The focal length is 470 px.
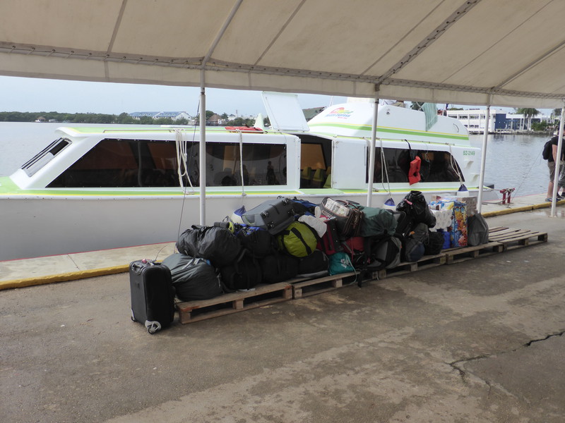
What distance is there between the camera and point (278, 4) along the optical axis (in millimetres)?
4820

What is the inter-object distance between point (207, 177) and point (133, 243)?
1643 millimetres

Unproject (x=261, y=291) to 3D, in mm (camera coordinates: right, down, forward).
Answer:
(-224, 862, 5109)

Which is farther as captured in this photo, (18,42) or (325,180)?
(325,180)

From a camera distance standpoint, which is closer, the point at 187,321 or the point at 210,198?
the point at 187,321

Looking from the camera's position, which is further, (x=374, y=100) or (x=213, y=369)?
(x=374, y=100)

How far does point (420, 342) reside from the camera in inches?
169

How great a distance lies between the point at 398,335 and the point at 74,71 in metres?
4.10

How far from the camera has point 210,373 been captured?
3748 millimetres

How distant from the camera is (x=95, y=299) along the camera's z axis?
212 inches

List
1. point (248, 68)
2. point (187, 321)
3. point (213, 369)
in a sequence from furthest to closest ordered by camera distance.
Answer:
point (248, 68) → point (187, 321) → point (213, 369)

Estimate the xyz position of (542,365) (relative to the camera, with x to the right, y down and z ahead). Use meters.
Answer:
(2.11, 1.25, 3.86)

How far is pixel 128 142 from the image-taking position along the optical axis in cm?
754

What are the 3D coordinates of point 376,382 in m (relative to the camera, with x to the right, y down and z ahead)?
(0.71, 1.30, 3.60)

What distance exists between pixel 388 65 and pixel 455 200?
2233 millimetres

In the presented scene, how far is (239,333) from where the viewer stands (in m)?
4.47

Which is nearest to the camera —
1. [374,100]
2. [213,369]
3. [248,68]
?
[213,369]

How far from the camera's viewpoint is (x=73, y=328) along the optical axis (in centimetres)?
459

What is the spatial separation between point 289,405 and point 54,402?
1.64 metres

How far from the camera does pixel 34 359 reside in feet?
13.0

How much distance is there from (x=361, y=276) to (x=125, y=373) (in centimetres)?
303

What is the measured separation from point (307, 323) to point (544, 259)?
4.46 m

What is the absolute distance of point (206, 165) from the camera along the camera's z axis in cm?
809
